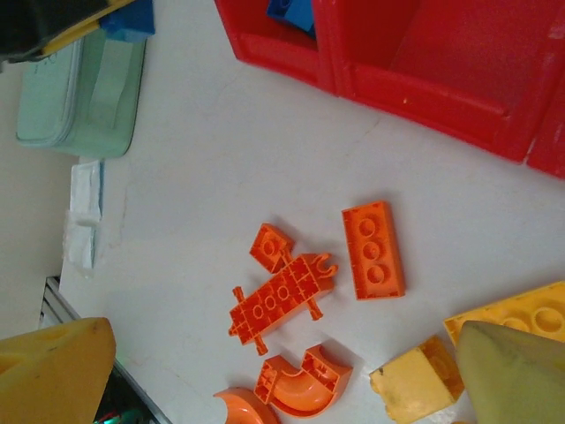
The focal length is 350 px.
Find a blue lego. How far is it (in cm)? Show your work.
Location: (130, 24)
Opposite edges: (107, 37), (152, 13)
Size in pixels = sqrt((152 - 107)^2 + (37 - 13)^2) = 51 px
Actual size: about 2.9 cm
Depth = focal length * actual size / size in pixels = 350 * 2.9 / 51 = 19.9 cm
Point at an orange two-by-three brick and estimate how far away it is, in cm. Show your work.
Location: (369, 227)
Opposite edges: (365, 205), (381, 297)
Size in pixels = sqrt((381 - 365)^2 + (297 - 205)^2) = 93 px
Actual size: about 6.3 cm
Depth = focal length * actual size / size in pixels = 350 * 6.3 / 93 = 23.7 cm
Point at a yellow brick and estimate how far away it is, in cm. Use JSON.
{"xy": [418, 383], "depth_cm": 19.0}
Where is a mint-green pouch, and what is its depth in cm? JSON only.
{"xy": [81, 92], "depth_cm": 42.7}
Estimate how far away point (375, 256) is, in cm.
23.7
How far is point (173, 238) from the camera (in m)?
0.406
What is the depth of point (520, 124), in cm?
15.2
